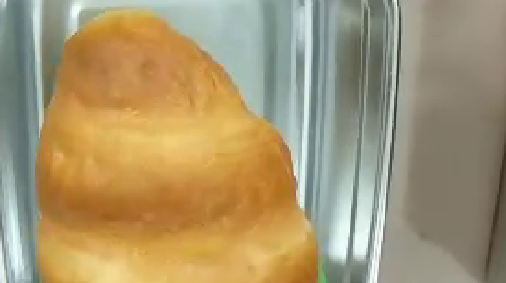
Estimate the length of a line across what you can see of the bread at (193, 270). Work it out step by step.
Physical size ≈ 4.8 cm
Opposite edges: (39, 270), (319, 270)
Size in the image = 319 - 39 = 280 px
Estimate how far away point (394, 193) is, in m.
0.28
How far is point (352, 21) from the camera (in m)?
0.22
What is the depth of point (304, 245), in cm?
11.2
